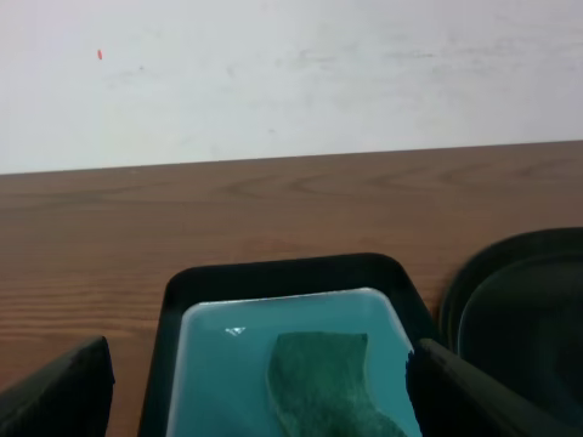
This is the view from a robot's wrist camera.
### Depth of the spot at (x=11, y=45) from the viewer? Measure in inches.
approx. 19.2 inches

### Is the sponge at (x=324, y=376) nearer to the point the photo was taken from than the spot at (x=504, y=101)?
yes

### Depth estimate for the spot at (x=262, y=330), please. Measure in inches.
approx. 12.0 inches

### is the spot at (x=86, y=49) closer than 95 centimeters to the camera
yes

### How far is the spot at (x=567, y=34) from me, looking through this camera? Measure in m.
approx. 0.558 meters

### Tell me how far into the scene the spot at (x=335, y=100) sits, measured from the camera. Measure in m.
approx. 0.567 meters

